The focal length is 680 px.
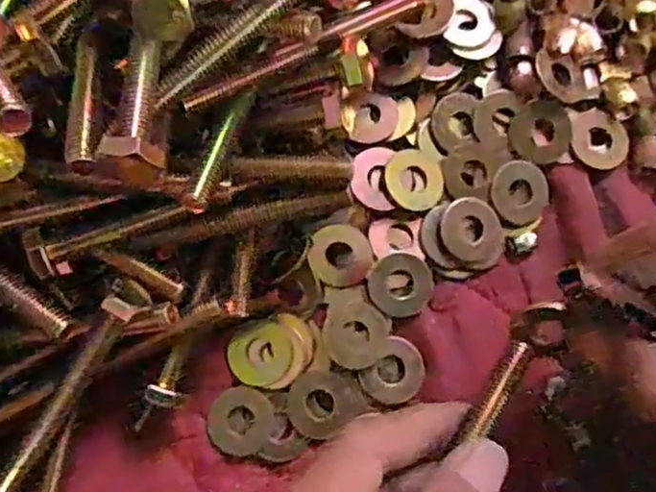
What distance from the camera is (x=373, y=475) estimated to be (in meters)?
0.190

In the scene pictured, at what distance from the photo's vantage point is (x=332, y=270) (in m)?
0.259

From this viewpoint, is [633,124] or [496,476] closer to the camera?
[496,476]

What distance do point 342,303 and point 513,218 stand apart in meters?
0.076

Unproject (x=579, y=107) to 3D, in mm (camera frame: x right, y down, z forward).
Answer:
(103, -57, 282)

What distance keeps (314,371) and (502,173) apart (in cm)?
10.7

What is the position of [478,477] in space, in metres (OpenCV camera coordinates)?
(0.045, 0.069, 0.206)

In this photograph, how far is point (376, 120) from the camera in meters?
0.266

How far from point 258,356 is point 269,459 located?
0.038 m

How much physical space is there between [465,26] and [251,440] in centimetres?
18.0

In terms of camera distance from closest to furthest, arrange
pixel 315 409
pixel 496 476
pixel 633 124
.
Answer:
pixel 496 476
pixel 315 409
pixel 633 124

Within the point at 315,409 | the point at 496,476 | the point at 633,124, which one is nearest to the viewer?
the point at 496,476

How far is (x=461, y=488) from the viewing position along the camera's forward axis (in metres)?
0.196

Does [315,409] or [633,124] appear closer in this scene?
[315,409]

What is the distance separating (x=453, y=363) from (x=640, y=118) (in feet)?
0.414

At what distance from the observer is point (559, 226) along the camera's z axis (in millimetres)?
273

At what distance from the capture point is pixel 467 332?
0.859 ft

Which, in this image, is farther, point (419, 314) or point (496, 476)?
point (419, 314)

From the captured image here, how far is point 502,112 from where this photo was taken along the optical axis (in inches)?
10.83

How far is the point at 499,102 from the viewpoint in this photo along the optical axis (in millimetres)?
275

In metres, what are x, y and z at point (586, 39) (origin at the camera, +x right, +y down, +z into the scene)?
(0.102, -0.082, 0.274)

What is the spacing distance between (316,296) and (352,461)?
85mm

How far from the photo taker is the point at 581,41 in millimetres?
274
